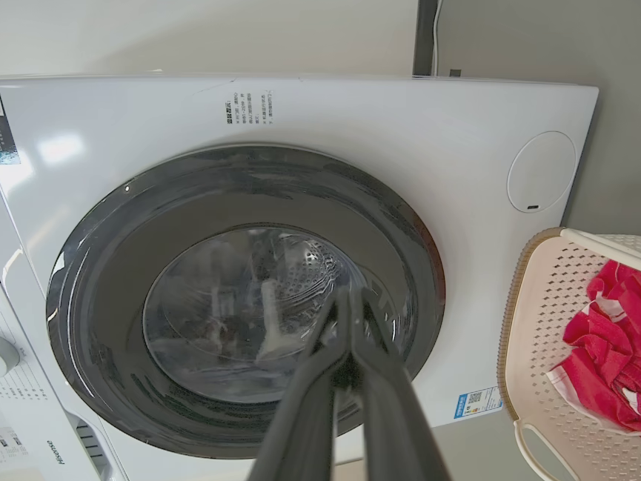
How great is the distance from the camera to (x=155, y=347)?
1.570 feet

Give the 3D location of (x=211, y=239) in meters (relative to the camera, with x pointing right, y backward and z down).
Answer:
(-0.123, -0.424, -0.001)

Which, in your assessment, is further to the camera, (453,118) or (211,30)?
(211,30)

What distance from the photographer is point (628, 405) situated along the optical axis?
0.41 m

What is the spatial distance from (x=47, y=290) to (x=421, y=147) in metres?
0.45

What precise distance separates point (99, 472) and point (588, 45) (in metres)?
0.98

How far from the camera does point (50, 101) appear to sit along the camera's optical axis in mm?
380

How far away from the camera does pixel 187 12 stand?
80.6 centimetres

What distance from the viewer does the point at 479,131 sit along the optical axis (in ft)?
1.46

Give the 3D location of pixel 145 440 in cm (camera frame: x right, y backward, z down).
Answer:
(-24.9, -51.4, 28.5)

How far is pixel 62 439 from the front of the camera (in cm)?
54.4

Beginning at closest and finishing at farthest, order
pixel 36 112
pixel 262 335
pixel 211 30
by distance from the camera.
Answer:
pixel 36 112 → pixel 262 335 → pixel 211 30

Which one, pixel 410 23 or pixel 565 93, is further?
pixel 410 23

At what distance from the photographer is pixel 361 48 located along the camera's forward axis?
2.897 ft

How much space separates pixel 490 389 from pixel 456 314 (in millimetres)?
220

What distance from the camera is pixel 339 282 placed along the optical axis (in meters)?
0.50

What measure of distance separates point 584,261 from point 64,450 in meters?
0.80

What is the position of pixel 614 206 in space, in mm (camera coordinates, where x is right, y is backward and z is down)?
(396, -465, -47)

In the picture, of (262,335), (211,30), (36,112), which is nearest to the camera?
(36,112)

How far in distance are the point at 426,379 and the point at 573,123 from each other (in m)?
0.45

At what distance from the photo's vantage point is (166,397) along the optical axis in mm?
502

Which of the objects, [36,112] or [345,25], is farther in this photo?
[345,25]

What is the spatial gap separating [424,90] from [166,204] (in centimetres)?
30.4
